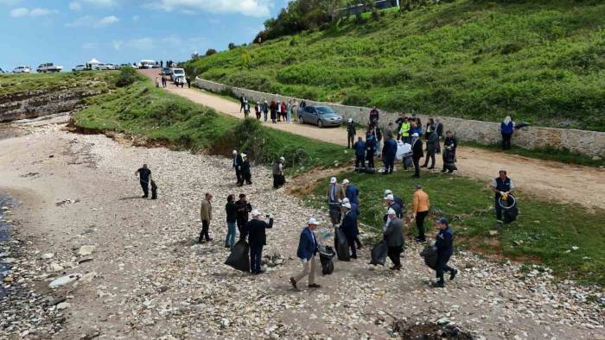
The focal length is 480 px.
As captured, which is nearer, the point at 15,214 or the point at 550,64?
the point at 15,214

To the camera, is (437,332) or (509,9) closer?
(437,332)

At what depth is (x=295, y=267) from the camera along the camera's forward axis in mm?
15008

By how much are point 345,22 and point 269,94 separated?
36986 millimetres

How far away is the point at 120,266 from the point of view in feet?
54.1

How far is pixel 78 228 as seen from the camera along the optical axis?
21.5 metres

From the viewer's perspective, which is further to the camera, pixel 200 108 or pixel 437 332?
pixel 200 108

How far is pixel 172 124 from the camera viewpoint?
44.6 m

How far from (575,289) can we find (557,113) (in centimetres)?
1569

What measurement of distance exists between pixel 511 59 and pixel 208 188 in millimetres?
25305

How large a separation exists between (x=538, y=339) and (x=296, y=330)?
5.39 metres

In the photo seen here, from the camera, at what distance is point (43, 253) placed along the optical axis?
18703 mm

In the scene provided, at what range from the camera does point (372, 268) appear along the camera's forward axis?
14.4 meters

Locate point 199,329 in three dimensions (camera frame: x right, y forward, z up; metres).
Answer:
(-2.54, 11.84, -3.91)

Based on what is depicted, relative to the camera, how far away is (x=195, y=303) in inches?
520

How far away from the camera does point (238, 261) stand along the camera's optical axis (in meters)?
14.2

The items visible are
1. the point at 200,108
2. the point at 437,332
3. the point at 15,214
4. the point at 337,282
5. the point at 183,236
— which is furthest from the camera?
the point at 200,108

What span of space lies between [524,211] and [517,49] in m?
27.2

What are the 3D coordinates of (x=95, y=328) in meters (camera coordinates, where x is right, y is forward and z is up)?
(-5.31, 12.36, -4.07)

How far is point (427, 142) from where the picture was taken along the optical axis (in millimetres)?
21844

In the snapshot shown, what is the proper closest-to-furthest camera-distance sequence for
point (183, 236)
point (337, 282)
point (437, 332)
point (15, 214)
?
1. point (437, 332)
2. point (337, 282)
3. point (183, 236)
4. point (15, 214)

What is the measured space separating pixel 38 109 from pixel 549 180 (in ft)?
244

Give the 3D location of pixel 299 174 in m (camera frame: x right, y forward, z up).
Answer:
(-0.17, 26.31, -0.26)
